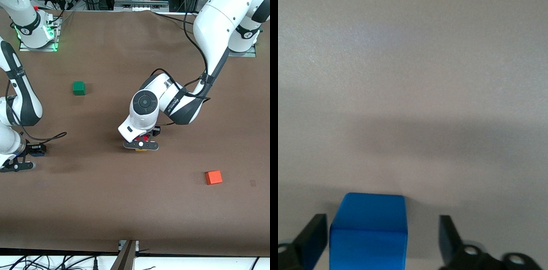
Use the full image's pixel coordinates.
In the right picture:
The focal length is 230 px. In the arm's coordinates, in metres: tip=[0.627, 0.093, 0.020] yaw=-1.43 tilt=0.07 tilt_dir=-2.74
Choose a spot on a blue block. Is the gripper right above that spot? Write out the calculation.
Blue block: pixel (367, 234)
Going straight down, the gripper lands at: (385, 223)
Gap right in the picture: about -0.010 m
Gap up in the picture: about 0.008 m (measured in the arm's xy plane; from this camera angle, the point appears below the landing spot)
Picture right, in the arm's axes = (cos(yaw), sin(yaw)) = (cos(-1.43), sin(-1.43)) = (0.140, -0.990)
Picture up, in the arm's axes = (-sin(yaw), cos(yaw)) = (0.990, 0.140)
Move = gap right * picture right + gap up * picture up = -0.010 * (0.140, -0.990) + 0.008 * (0.990, 0.140) = (0.007, 0.011) m
Goal = tip + move = (0.627, 0.093) + (0.007, 0.011) = (0.634, 0.104) m
Length of the move = sqrt(0.007^2 + 0.011^2) = 0.013 m
Lined up (within 0.02 m)? 0.013 < 0.02, so yes
